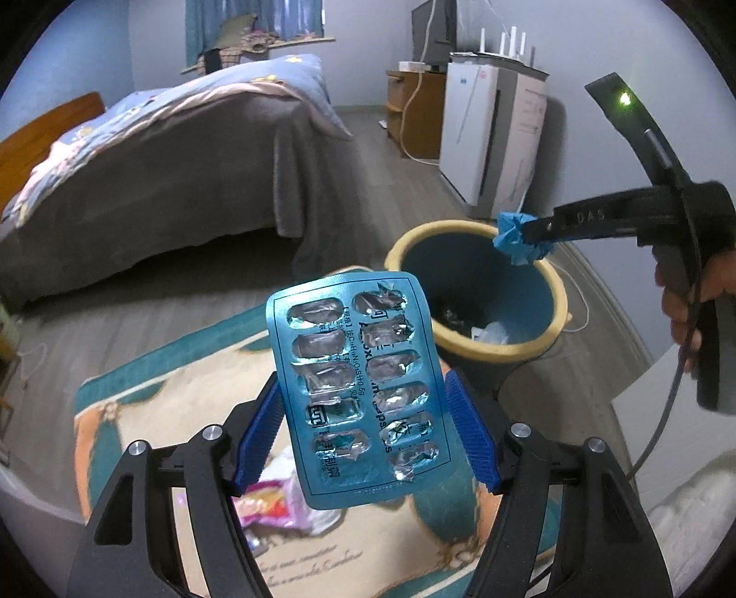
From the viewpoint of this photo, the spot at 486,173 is 82.1 cm away.
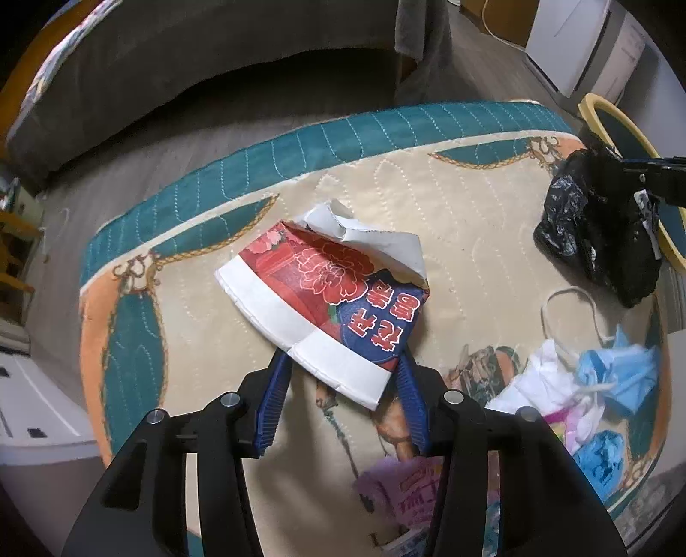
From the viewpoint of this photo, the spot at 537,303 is 12.6 cm away.
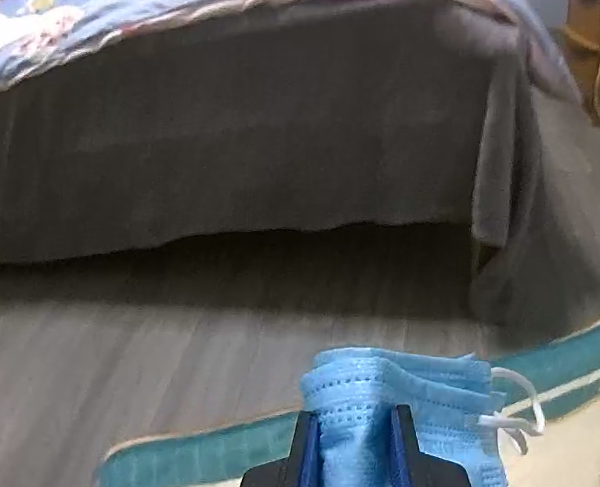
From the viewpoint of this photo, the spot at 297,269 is 90.6 cm away.
